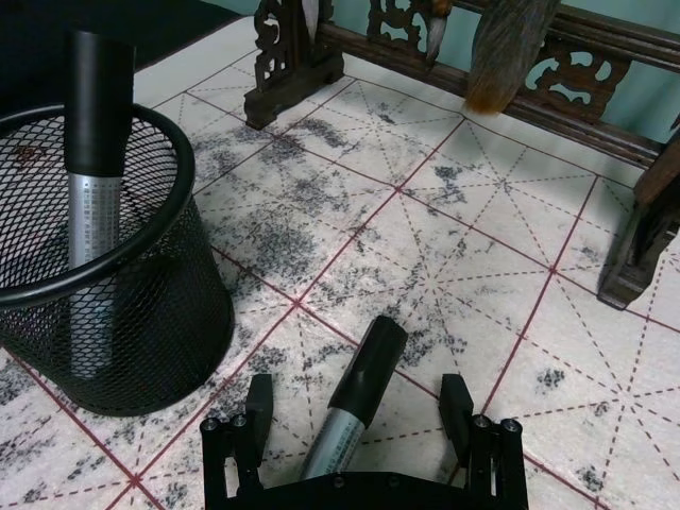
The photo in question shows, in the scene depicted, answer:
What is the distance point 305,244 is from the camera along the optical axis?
0.235m

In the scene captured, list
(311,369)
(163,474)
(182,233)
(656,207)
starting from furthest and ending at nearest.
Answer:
(656,207) > (311,369) > (163,474) > (182,233)

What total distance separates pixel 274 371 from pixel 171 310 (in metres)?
0.062

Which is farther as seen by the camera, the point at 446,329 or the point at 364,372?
the point at 446,329

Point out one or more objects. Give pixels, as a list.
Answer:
- water-based marker [363, 370]

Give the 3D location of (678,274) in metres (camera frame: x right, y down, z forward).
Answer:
(0.187, 0.011, 0.228)

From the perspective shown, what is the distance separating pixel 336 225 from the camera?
0.798 ft

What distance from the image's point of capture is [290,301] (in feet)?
0.698

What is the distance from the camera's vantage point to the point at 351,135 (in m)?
0.298

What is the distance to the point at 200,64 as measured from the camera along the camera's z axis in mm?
360

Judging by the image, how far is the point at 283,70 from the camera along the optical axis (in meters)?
0.300

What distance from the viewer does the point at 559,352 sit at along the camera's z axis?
19.8 centimetres

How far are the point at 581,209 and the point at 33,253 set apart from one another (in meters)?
0.312

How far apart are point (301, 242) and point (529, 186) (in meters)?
0.154

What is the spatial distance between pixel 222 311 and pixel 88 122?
9.2 centimetres

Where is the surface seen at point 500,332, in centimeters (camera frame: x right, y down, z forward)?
(8.0, 3.8, 20.4)

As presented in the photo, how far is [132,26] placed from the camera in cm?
40.5

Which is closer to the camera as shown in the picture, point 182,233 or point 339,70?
point 182,233
